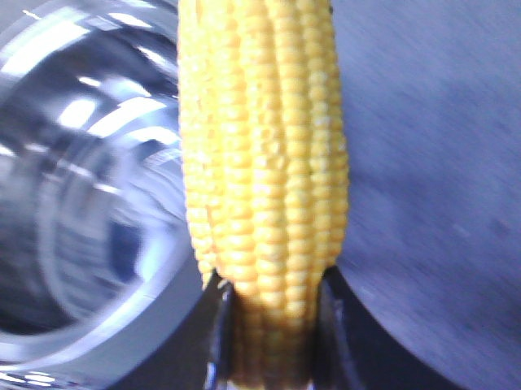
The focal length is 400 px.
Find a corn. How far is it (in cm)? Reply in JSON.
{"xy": [264, 158], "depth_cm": 8.6}
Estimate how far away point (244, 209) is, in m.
0.089
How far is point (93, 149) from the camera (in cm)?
32.9
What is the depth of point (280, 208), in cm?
8.8
